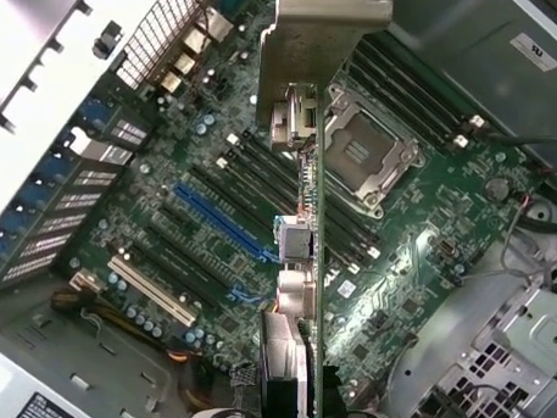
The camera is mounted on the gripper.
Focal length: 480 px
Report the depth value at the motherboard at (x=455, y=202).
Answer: 16.4 in.
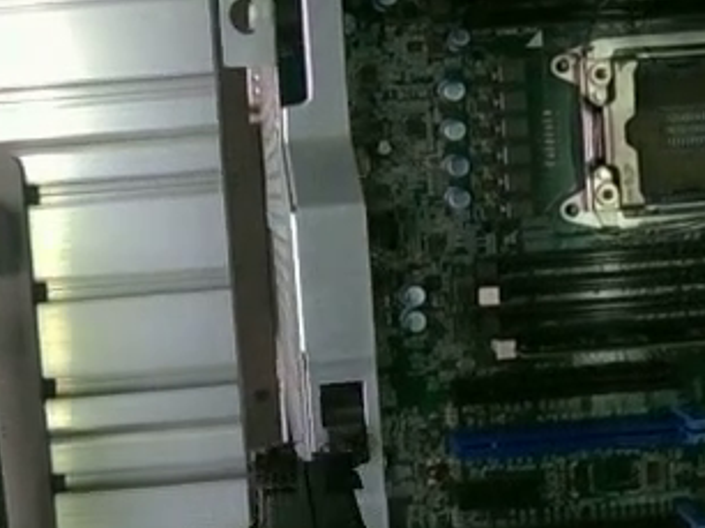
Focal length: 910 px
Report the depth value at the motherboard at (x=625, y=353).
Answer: 14.5 in.
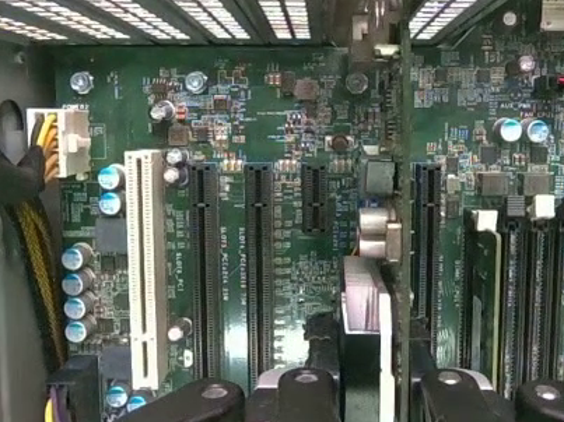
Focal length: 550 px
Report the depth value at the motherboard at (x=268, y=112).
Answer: 7.9 in.
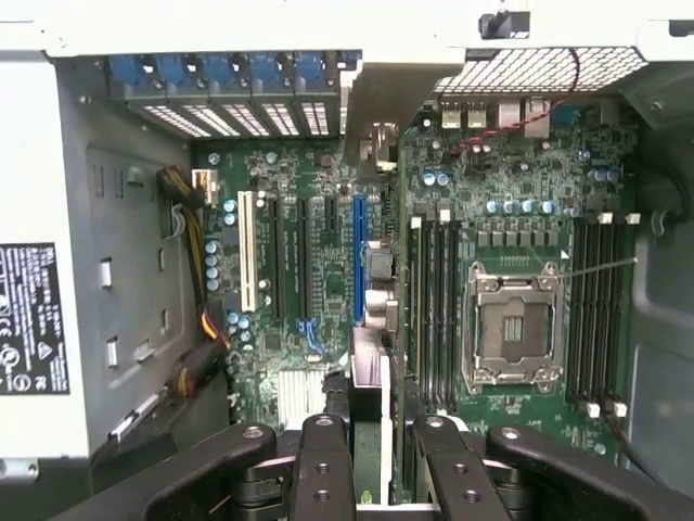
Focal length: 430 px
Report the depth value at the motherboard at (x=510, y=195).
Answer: 12.3 in.
